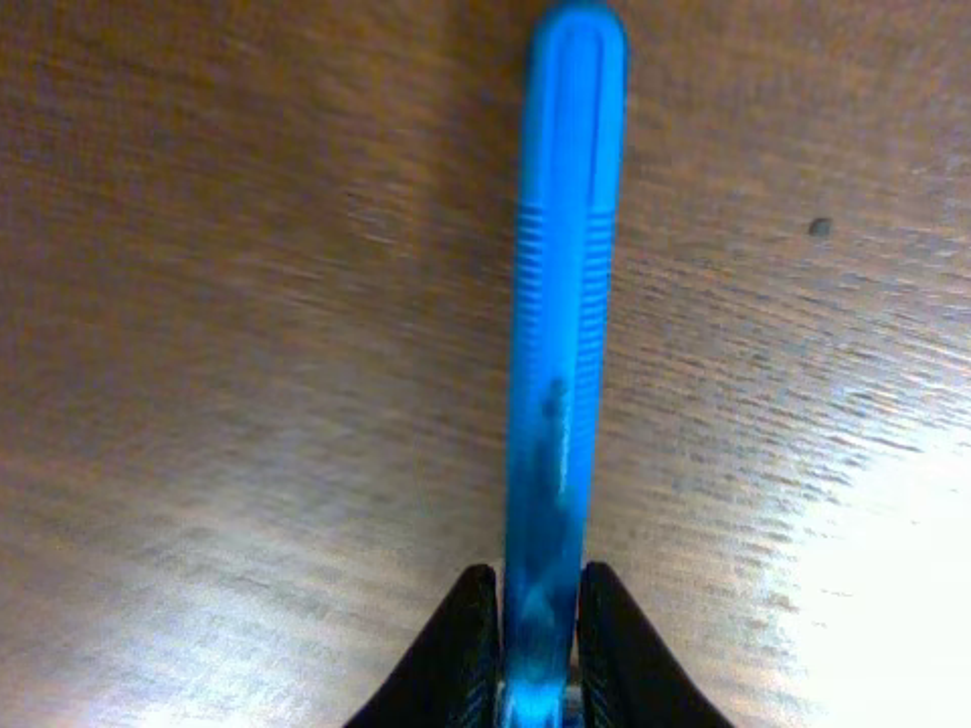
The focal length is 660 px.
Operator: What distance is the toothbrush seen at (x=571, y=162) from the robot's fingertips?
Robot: approximately 6.1 cm
